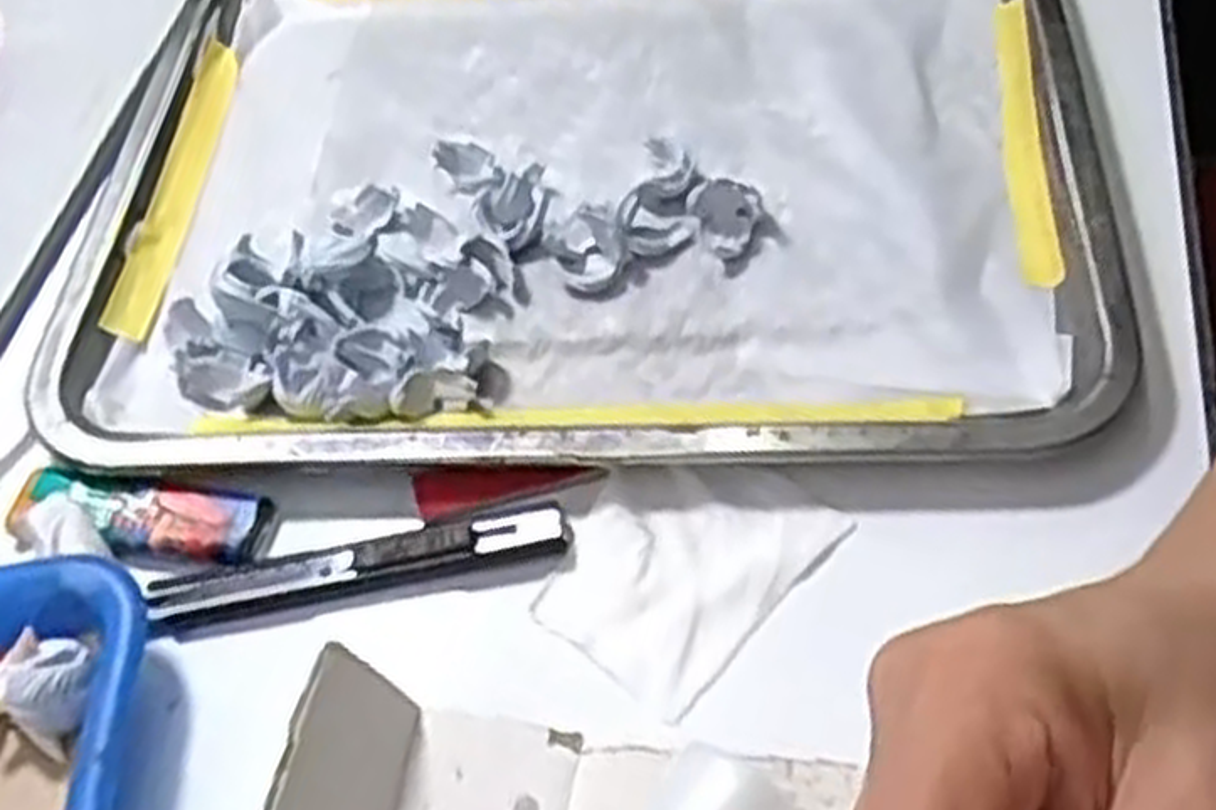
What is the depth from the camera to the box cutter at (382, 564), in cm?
39.3
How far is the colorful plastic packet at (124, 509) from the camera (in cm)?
40.6
